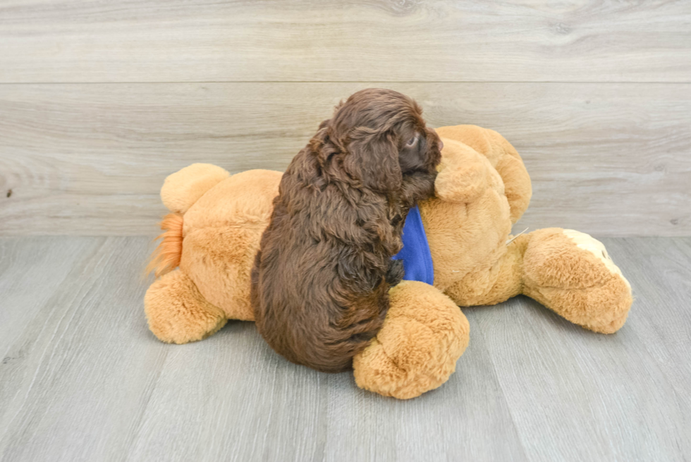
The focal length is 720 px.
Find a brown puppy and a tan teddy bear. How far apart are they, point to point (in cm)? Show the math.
Brown puppy: pixel (343, 230), depth ≈ 61.9 cm
Tan teddy bear: pixel (416, 305), depth ≈ 67.0 cm
Offset in the image plane ≈ 9.8 cm
Depth offset = 67.0 - 61.9 = 5.1 cm
Total distance = √(offset in the image plane² + depth offset²) = √(9.8² + 5.1²) = 11.0 cm
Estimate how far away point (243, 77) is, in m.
0.842
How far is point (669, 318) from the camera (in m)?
0.772
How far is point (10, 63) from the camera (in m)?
0.857
